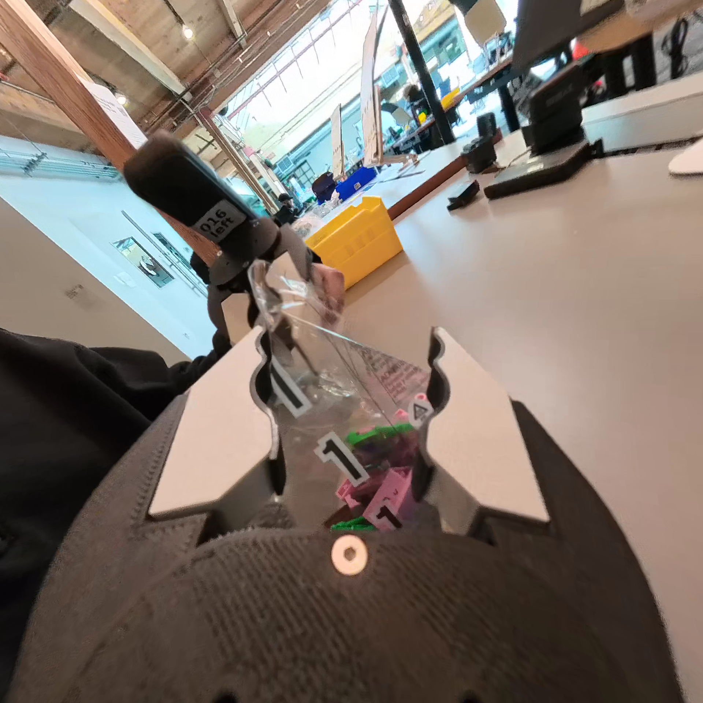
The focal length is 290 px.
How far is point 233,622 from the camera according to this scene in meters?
0.043

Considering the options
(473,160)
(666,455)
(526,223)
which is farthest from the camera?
(473,160)

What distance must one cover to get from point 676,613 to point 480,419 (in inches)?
4.16

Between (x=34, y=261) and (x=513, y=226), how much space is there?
463.2cm

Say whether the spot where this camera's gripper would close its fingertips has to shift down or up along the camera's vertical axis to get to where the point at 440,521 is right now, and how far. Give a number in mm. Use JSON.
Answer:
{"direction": "down", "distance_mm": 48}

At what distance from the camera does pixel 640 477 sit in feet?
0.432

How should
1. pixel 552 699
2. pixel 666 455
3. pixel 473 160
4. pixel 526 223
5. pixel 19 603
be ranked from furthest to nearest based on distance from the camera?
pixel 473 160 > pixel 526 223 > pixel 19 603 > pixel 666 455 > pixel 552 699

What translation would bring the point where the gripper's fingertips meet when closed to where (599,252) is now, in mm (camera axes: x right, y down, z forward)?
(210, -69, 98)

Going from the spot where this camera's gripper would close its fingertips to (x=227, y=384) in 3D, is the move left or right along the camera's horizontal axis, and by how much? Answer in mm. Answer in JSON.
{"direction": "left", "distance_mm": 39}

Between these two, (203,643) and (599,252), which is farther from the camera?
(599,252)

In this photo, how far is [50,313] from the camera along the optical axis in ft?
10.866

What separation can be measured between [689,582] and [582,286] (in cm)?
19.7

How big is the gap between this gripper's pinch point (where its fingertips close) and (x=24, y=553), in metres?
0.266

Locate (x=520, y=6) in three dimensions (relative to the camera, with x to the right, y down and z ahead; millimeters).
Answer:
(167, -341, 291)

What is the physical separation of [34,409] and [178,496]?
1.039 ft

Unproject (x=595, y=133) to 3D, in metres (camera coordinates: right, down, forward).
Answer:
(0.359, -0.321, 0.435)

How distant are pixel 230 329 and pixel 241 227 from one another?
3.91 inches

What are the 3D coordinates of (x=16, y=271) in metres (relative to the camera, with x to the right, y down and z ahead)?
(-3.538, -0.848, 3.113)

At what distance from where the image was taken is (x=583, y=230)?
286 mm

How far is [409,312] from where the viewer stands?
0.370 meters

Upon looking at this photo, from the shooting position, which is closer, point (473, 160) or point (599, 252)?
point (599, 252)

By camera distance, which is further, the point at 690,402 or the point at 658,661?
the point at 690,402

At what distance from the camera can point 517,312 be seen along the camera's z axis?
0.255 meters

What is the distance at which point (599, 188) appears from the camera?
32.4cm

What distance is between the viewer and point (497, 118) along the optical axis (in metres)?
4.059

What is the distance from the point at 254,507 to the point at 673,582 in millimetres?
151

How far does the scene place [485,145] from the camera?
1.989 ft
